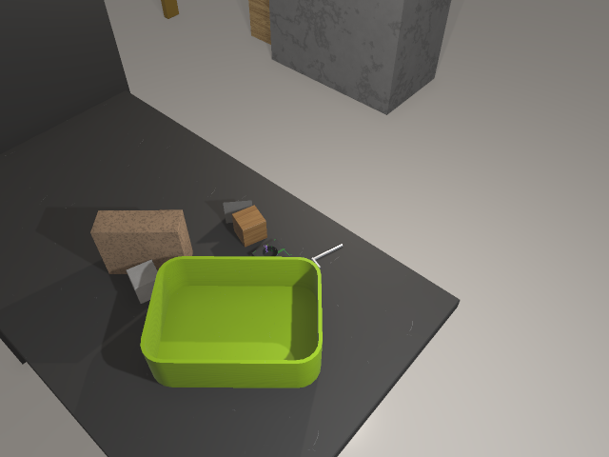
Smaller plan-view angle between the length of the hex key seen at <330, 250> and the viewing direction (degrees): 58°
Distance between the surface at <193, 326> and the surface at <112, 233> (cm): 22.6 cm
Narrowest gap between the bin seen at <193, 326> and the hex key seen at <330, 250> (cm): 4.9 cm
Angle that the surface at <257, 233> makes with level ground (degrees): 90°
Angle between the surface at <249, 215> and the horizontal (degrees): 0°
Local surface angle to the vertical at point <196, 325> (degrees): 90°
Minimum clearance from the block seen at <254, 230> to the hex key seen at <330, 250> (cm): 11.1 cm
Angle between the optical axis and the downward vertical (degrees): 42°
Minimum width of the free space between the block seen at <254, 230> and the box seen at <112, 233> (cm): 10.0 cm
